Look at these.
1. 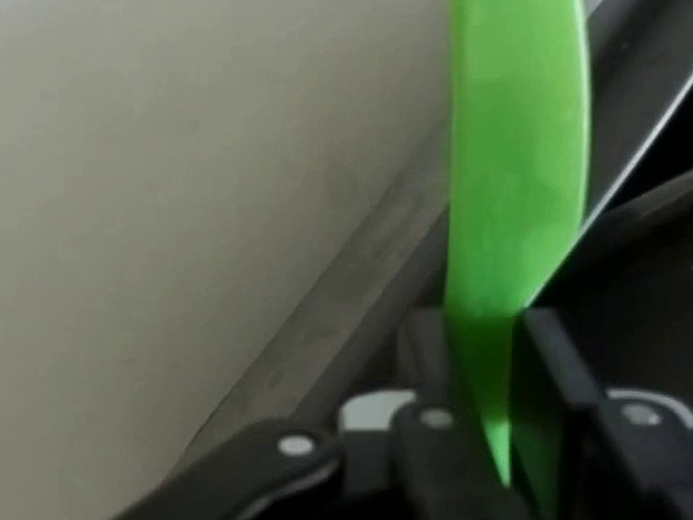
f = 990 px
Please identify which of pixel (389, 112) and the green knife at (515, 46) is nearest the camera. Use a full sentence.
Between pixel (389, 112) and the green knife at (515, 46), the one more in the foreground is the green knife at (515, 46).
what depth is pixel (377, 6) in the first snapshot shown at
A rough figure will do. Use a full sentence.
In camera coordinates, pixel (377, 6) in the first snapshot shown has a depth of 35 cm.
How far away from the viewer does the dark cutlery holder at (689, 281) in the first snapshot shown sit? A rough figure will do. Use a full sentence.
Relative to the camera, the dark cutlery holder at (689, 281) in the first snapshot shown sits at a depth of 24 cm.
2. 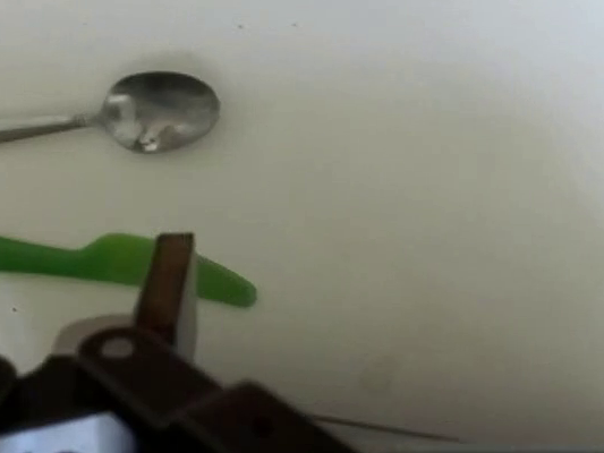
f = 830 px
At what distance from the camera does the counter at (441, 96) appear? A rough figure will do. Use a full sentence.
As far as I can tell, the counter at (441, 96) is 33 cm from the camera.
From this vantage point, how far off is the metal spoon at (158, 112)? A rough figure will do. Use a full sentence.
The depth at the metal spoon at (158, 112) is 34 cm.
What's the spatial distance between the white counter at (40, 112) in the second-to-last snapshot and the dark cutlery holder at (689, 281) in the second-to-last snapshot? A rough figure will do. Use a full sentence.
The 3D distance between the white counter at (40, 112) in the second-to-last snapshot and the dark cutlery holder at (689, 281) in the second-to-last snapshot comes to 20 cm.
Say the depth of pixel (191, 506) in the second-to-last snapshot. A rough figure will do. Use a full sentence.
From the lens, pixel (191, 506) in the second-to-last snapshot is about 11 cm away.
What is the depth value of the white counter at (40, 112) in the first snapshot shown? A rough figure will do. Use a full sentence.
The camera's distance to the white counter at (40, 112) in the first snapshot shown comes out to 31 cm.
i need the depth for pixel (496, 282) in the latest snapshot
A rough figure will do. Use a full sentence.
The estimated depth of pixel (496, 282) in the latest snapshot from the camera is 34 cm.
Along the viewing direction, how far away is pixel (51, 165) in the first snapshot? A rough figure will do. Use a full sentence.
As far as I can tell, pixel (51, 165) in the first snapshot is 32 cm from the camera.
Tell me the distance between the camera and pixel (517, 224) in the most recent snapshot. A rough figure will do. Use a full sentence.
Pixel (517, 224) in the most recent snapshot has a depth from the camera of 34 cm.
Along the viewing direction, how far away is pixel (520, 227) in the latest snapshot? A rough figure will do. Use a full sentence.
From the lens, pixel (520, 227) in the latest snapshot is about 34 cm away.
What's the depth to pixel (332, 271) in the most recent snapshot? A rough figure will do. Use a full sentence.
The depth of pixel (332, 271) in the most recent snapshot is 36 cm.
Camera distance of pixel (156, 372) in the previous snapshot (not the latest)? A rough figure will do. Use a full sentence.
Pixel (156, 372) in the previous snapshot (not the latest) is at a depth of 33 cm.
